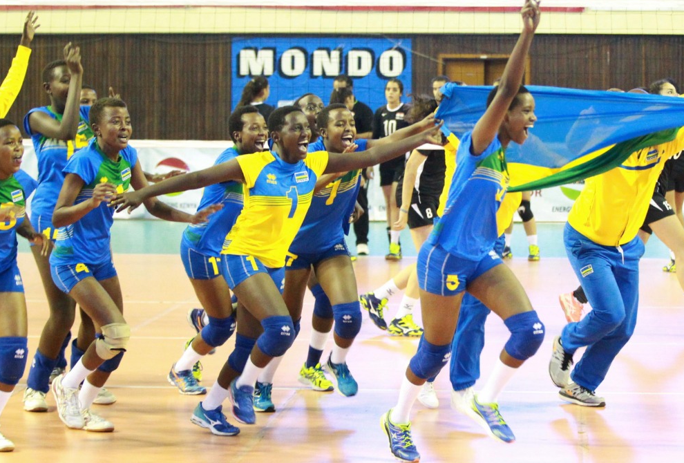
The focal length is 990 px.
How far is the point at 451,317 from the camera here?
5033 mm

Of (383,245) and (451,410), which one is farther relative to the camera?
(383,245)

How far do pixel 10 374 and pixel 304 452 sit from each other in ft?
5.24

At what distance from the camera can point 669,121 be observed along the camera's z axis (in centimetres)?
605

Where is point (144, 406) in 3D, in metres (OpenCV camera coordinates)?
(-1.25, 1.11, 6.28)

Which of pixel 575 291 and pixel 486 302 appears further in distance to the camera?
pixel 575 291

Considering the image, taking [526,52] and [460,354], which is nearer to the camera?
[526,52]

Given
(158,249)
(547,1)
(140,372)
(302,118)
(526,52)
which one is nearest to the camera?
(526,52)

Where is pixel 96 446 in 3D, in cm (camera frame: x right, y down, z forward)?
(-134, 117, 543)

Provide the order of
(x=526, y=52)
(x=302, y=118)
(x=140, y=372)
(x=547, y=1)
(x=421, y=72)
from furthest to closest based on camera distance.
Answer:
(x=421, y=72) > (x=547, y=1) > (x=140, y=372) > (x=302, y=118) > (x=526, y=52)

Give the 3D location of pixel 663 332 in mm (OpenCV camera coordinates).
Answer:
(2787, 877, 8550)

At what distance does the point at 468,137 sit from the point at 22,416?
320 centimetres

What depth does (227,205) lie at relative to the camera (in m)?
6.10

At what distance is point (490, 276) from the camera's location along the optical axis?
16.7ft

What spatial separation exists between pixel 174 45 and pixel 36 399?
46.3ft

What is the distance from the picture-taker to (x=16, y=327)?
205 inches

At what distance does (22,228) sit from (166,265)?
698 cm

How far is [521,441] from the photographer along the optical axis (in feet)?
17.9

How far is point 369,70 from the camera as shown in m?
19.0

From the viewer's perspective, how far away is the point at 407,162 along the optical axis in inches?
351

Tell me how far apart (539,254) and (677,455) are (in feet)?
27.3

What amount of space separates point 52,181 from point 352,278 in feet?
6.71

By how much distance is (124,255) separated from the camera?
13475mm
